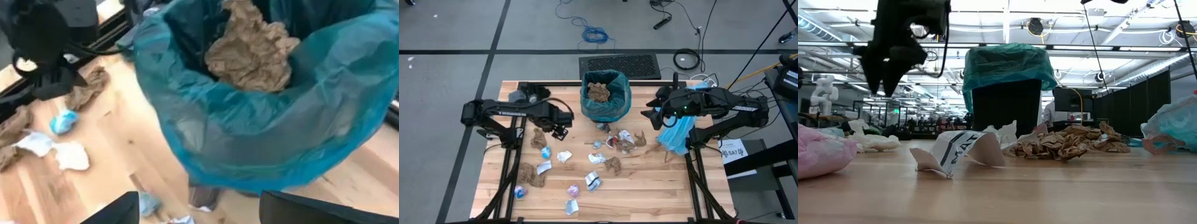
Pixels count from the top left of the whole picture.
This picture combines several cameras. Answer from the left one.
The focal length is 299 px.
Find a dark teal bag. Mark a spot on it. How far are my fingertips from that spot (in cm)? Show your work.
Where the fingertips would meet: at (199, 202), depth: about 10.9 cm
Dark teal bag: at (280, 121), depth: about 22.7 cm
Ahead = object depth - fingertip depth = 22.7 - 10.9 = 11.8 cm
Right of the fingertips: about 7.3 cm
Down from the fingertips: about -4.2 cm
Straight-line distance = sqrt(ahead^2 + right^2 + down^2) = sqrt(11.8^2 + 7.3^2 + (-4.2)^2) = 14.5 cm
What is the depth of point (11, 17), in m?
0.297
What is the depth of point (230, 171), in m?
0.266
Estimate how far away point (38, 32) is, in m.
0.317
